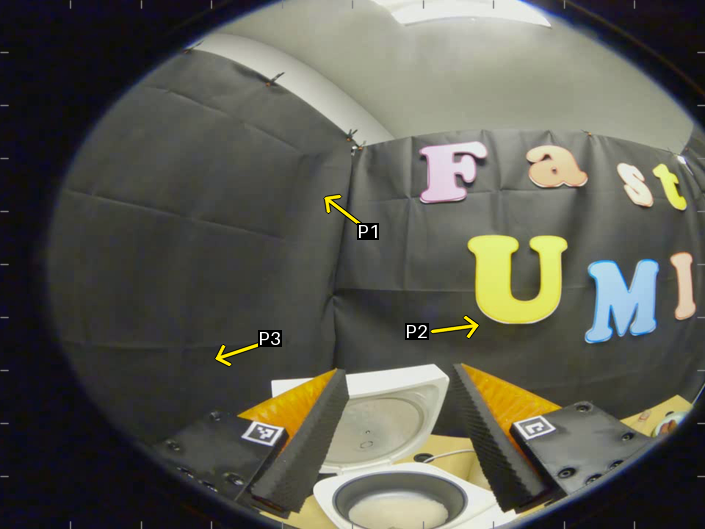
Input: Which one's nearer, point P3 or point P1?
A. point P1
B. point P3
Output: B
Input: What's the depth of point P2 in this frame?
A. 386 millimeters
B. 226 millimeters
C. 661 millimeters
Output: C
